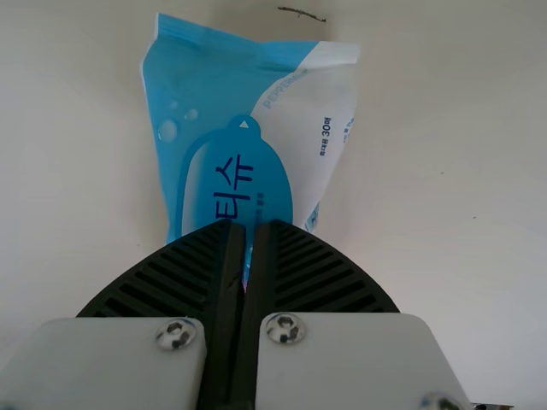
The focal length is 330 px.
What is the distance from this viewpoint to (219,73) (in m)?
0.122

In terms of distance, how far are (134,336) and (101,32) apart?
146mm

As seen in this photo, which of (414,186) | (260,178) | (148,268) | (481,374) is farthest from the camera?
(481,374)

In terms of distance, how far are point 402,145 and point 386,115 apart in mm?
18

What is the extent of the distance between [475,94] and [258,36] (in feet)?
0.357

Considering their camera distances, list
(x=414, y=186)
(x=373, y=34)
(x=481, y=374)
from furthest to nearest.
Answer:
(x=481, y=374)
(x=414, y=186)
(x=373, y=34)

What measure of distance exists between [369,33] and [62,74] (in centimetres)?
14.7

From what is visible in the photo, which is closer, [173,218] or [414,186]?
[173,218]

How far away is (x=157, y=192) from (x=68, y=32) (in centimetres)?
8.5

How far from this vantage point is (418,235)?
19.0cm

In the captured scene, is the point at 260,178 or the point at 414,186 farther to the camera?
the point at 414,186

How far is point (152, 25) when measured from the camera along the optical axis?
0.152m

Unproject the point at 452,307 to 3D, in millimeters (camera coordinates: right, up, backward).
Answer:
(112, -67, -207)

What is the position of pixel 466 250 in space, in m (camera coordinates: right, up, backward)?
(0.112, -0.030, -0.193)

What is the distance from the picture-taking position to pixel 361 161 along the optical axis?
174 millimetres

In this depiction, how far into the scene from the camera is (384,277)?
7.87 inches

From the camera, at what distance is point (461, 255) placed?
0.194 metres

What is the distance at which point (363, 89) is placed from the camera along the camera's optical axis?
0.161 m

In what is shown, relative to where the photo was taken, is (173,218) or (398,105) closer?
(173,218)

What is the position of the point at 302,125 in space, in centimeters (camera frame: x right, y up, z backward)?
(1.0, 2.7, -12.2)

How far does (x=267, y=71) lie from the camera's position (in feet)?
0.409

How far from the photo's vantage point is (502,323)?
0.212m

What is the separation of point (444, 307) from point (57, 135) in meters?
0.243
